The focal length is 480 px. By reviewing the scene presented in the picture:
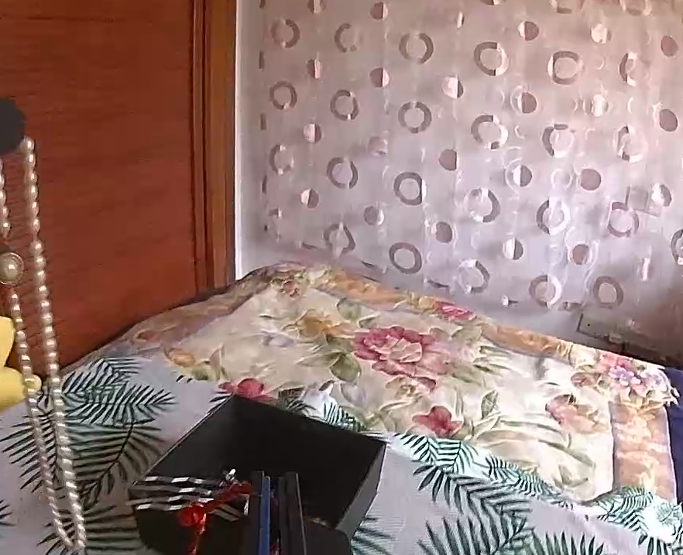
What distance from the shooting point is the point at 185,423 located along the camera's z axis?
405mm

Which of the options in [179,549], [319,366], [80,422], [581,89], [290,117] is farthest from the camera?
[290,117]

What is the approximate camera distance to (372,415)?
897 mm

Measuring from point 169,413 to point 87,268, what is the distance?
2.546ft

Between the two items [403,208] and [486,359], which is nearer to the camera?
[486,359]

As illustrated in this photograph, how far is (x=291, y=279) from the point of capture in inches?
57.91

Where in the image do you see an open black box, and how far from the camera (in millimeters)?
(315, 460), 332 millimeters

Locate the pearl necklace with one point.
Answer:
(46, 328)

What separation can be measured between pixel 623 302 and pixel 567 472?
133.8 centimetres

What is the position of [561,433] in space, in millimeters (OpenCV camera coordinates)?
(475, 303, 897)

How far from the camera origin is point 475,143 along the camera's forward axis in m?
1.93

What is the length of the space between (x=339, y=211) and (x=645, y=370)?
1514mm

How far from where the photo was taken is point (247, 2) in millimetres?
2107

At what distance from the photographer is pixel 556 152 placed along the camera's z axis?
1.80 m

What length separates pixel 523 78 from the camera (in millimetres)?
1771

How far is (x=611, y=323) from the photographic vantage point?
6.088 feet

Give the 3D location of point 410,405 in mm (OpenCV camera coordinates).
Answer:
(144, 256, 948)

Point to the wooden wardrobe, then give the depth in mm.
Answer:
(90, 81), 937 mm

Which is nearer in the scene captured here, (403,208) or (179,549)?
(179,549)

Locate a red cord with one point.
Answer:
[203,520]

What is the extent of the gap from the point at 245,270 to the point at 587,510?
2161 mm
